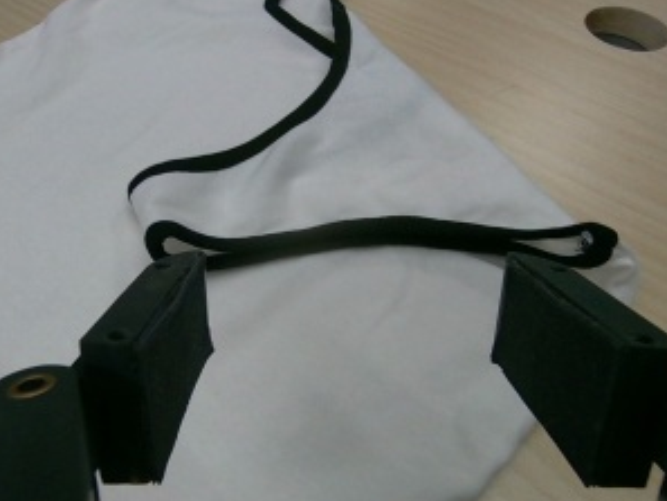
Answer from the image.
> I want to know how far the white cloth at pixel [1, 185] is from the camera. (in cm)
approx. 21.4 centimetres
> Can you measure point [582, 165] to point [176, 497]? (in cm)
approx. 22.3 centimetres
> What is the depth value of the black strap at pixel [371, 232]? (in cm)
approx. 20.4 centimetres
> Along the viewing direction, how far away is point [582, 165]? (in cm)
approx. 23.9 centimetres
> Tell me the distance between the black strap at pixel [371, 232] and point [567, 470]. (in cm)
approx. 10.7 centimetres
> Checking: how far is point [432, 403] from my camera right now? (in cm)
approx. 16.7 centimetres
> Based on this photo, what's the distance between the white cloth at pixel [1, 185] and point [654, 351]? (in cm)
approx. 24.8 centimetres
